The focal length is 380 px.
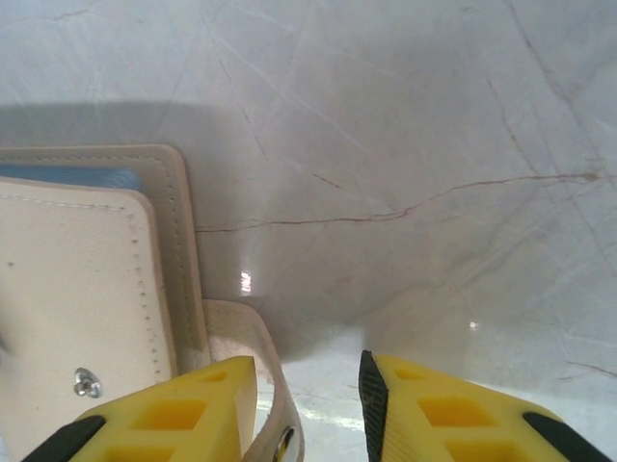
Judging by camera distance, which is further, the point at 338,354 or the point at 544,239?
the point at 338,354

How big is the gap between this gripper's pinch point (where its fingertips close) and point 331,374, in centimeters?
1.3

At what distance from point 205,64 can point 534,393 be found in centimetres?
11.0

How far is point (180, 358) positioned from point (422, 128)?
85 millimetres

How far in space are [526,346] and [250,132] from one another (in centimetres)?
8.1

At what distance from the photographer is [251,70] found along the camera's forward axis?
0.263 ft

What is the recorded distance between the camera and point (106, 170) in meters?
0.09

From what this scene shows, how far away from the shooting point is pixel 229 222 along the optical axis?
0.307 ft

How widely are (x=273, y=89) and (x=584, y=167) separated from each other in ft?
0.21

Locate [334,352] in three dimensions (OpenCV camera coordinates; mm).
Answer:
(8, 32, 101)

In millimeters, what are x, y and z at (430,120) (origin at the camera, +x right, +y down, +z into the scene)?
(26, -23, 76)

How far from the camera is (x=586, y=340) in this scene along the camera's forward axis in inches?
3.35

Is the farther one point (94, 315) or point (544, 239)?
point (94, 315)

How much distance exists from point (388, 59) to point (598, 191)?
49 millimetres

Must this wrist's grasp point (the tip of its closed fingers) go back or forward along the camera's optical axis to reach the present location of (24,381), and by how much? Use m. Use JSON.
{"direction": "forward", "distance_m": 0.027}

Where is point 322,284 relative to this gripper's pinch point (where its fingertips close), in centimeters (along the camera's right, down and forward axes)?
(0.3, -2.2, 0.1)

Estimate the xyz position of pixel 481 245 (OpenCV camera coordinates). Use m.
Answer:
(0.039, 0.003, 0.083)

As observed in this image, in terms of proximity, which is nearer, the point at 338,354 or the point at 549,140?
the point at 549,140

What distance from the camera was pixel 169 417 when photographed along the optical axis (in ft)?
0.23

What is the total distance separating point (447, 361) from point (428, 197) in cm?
4.3

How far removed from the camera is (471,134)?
0.248 ft

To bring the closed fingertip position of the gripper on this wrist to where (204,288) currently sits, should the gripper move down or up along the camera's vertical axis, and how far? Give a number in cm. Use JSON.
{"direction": "up", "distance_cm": 2.0}

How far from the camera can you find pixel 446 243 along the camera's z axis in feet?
0.28

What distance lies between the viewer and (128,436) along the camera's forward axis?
57mm

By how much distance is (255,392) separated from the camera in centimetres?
9.4
